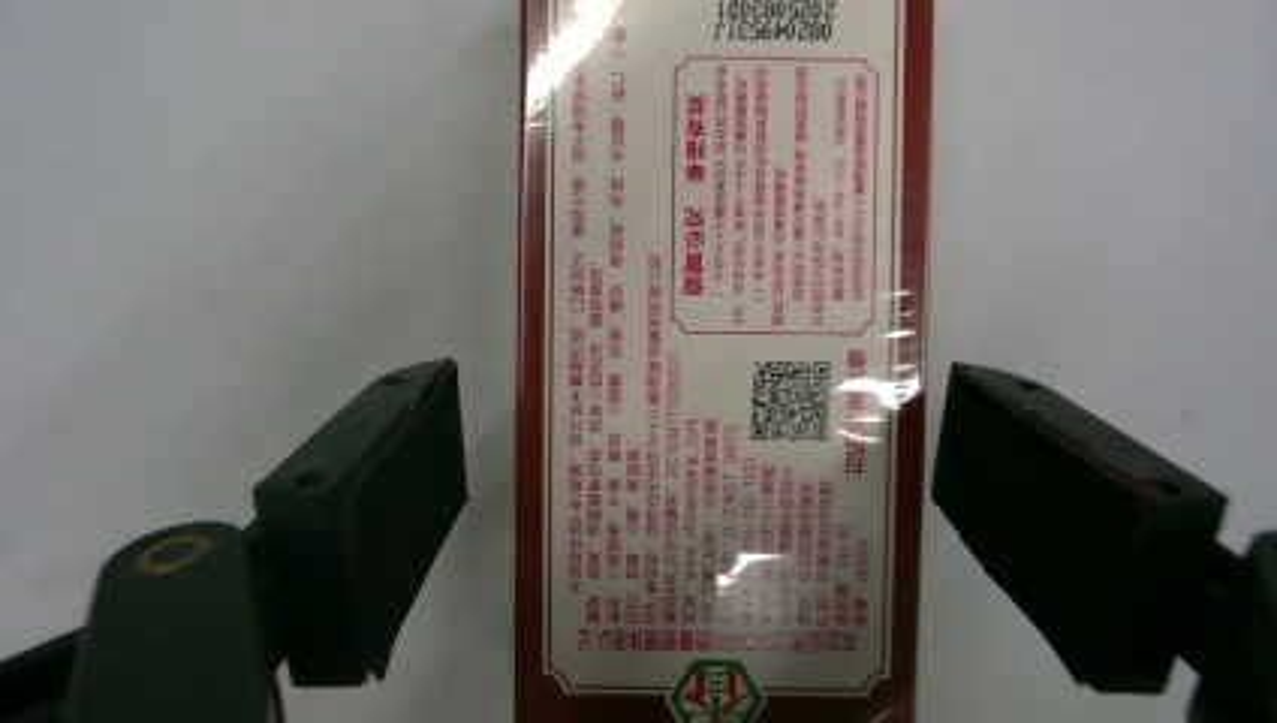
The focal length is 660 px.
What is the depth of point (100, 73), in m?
0.129
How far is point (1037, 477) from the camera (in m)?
0.079
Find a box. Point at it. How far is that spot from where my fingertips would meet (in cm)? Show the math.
Where the fingertips would meet: at (694, 405), depth ≈ 11.4 cm
Box: at (724, 363), depth ≈ 11.2 cm
Forward = object depth - fingertip depth = 11.2 - 11.4 = -0.2 cm
Right of the fingertips ≈ 0.5 cm
Down from the fingertips ≈ -0.7 cm
Distance = √(forward² + right² + down²) = √((-0.2)² + 0.5² + (-0.7)²) = 0.9 cm
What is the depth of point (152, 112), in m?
0.131
